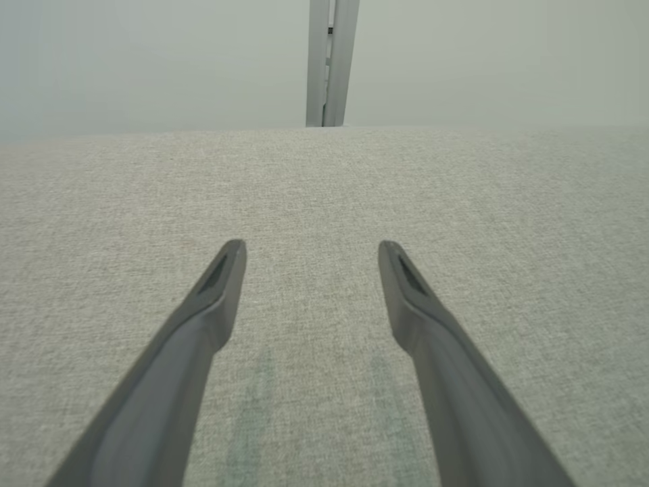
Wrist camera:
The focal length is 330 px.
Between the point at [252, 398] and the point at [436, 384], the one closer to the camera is the point at [436, 384].
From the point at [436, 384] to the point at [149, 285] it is 14 centimetres.
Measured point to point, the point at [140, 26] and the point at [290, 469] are 58 centimetres apart.
